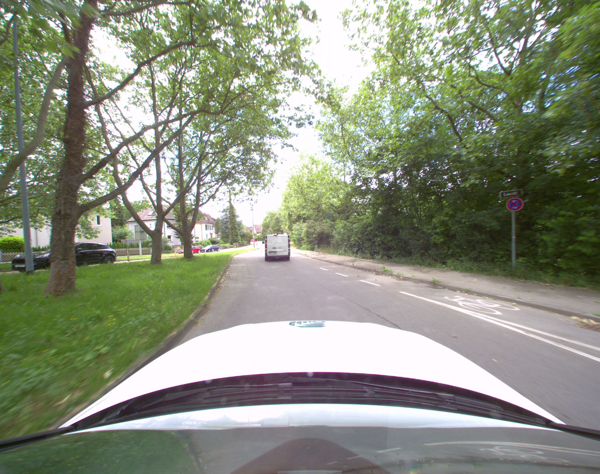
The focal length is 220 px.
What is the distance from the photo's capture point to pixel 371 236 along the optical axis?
1430 centimetres

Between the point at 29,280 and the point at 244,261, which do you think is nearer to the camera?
the point at 29,280

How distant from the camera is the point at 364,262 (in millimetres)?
12580

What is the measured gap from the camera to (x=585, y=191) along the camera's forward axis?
18.3 ft

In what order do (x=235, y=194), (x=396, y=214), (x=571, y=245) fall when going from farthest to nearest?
(x=235, y=194), (x=396, y=214), (x=571, y=245)

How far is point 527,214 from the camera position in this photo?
735 centimetres

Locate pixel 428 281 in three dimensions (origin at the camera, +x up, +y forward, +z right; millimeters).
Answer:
(-1471, 7250, 4014)

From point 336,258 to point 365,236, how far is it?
2543 millimetres

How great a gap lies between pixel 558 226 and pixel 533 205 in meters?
2.57

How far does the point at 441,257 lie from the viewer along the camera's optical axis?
9.95m

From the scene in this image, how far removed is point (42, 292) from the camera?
246 inches

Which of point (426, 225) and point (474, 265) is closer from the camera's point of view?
point (474, 265)

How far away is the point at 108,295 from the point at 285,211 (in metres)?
36.9

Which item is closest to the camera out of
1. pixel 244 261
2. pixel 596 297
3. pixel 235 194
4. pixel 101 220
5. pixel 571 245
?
pixel 596 297

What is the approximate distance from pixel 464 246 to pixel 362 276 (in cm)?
459

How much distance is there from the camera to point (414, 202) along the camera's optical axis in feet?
36.8

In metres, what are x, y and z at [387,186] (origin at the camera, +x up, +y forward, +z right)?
(2.76, 12.79, 4.76)

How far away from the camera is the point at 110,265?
12.5 metres

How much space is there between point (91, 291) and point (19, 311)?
1492 mm

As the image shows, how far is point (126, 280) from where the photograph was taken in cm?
772

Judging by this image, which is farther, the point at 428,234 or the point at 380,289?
the point at 428,234

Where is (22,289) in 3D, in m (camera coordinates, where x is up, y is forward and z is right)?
(-1.54, 6.46, -8.11)

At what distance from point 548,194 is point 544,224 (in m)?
0.93
